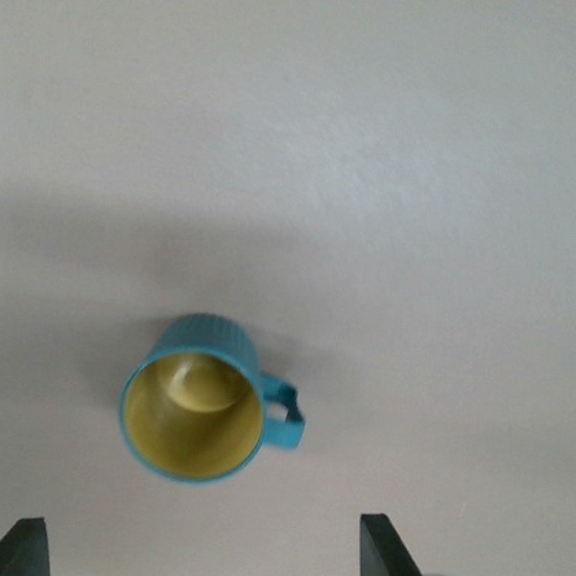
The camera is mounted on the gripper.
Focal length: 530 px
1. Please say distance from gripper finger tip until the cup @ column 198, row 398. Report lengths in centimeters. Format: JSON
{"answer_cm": 22.1}
